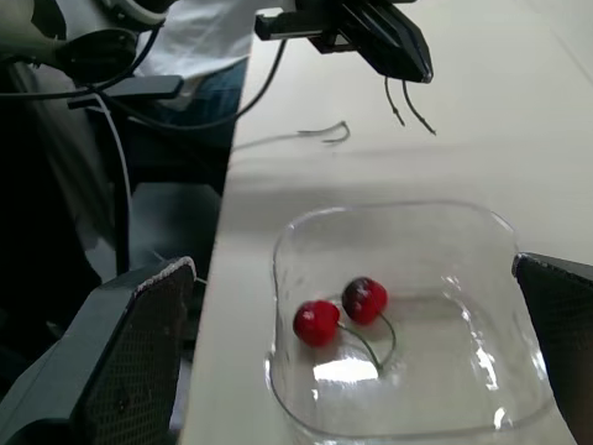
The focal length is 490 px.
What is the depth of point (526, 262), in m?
0.10
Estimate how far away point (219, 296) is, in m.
0.38
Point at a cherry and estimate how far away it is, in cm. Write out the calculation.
Location: (316, 318)
Edge pixels: (312, 347), (319, 300)
Size in the image = √((319 - 312)² + (347 - 300)²) = 48 px
True size ≈ 3.1 cm
Distance = focal length · true size / size in the image = 490 · 3.1 / 48 = 31.6 cm
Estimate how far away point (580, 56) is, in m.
0.56
